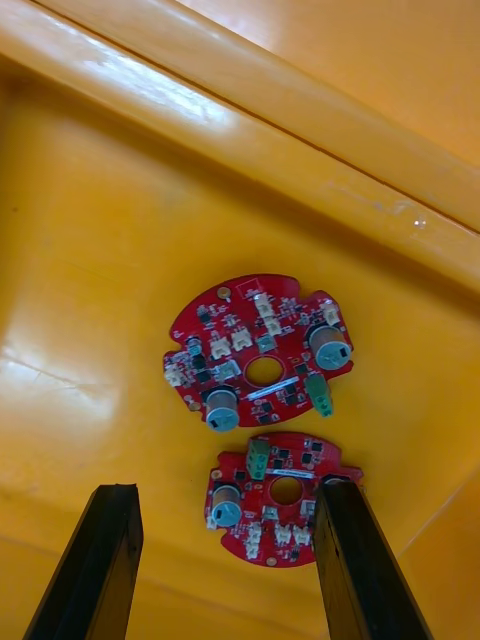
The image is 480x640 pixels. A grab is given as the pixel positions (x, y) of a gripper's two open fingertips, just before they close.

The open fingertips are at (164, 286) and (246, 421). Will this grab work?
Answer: Yes

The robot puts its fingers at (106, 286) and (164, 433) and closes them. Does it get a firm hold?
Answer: No

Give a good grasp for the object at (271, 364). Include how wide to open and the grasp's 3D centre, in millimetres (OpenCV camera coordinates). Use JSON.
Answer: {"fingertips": [[166, 388], [338, 389]], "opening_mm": 90, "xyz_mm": [12, 41, 207]}

